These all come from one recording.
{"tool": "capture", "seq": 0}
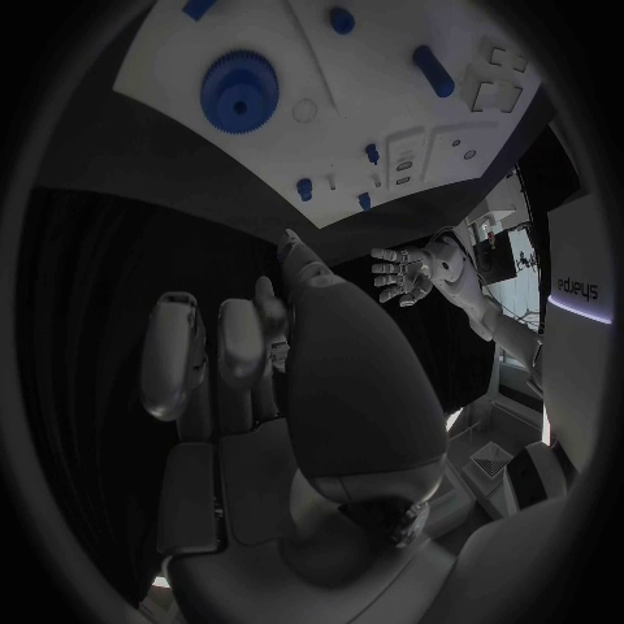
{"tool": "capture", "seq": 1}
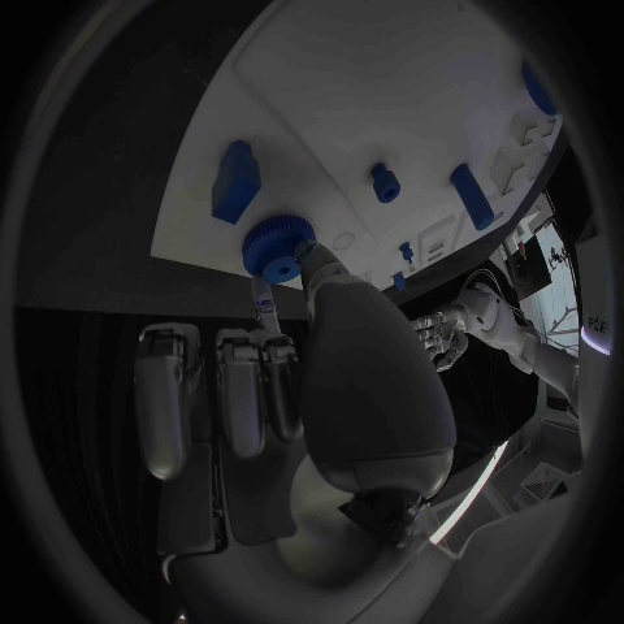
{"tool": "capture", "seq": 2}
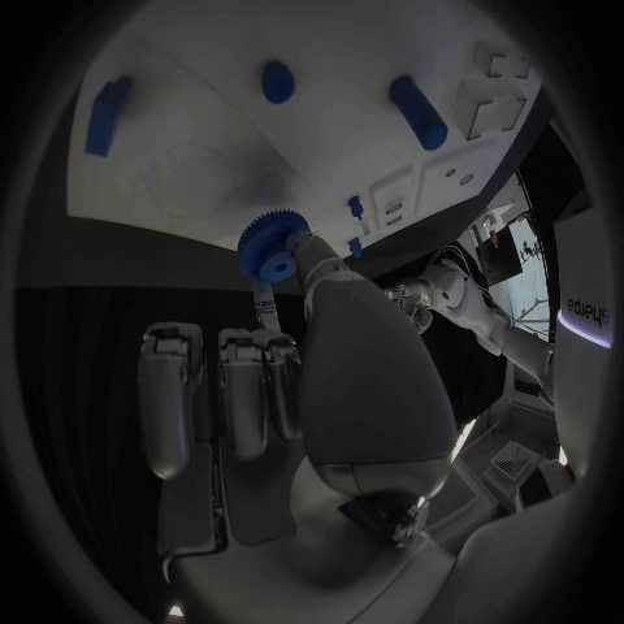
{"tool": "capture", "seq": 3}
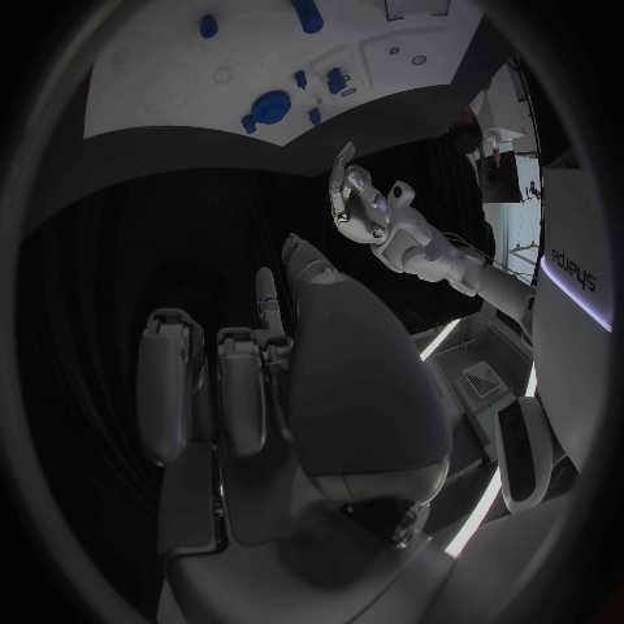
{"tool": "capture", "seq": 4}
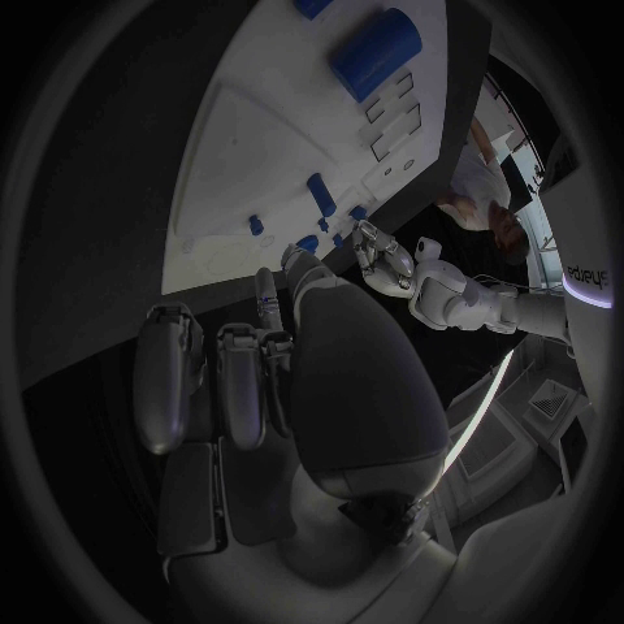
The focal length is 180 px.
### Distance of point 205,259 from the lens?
202 mm

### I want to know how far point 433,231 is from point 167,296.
1441 mm

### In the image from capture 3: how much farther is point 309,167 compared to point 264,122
408 mm

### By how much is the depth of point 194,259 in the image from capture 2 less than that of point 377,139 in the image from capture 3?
271 mm

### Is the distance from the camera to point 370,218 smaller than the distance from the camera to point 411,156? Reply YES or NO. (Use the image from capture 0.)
NO

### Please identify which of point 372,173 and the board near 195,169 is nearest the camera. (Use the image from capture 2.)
the board near 195,169

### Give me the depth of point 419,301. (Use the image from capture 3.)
1165 mm

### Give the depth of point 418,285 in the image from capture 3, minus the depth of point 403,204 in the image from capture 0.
786 mm

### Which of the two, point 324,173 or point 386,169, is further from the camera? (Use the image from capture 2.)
point 386,169

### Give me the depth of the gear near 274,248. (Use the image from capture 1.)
121 mm

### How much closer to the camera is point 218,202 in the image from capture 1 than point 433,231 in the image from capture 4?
948 mm

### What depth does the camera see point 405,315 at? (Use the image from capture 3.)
1204 mm

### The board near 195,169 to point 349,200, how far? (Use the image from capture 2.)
157 mm

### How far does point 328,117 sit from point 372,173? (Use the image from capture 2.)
93 mm

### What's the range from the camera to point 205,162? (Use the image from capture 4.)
91 mm

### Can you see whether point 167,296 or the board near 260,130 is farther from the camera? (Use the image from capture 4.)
point 167,296

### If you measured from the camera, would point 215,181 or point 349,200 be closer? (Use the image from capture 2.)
point 215,181

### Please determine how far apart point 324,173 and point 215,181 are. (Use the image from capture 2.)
85 mm

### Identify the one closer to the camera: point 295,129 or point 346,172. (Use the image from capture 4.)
point 295,129

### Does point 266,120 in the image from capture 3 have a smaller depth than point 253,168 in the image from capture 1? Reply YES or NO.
NO

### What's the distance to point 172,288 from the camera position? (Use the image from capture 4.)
202 mm

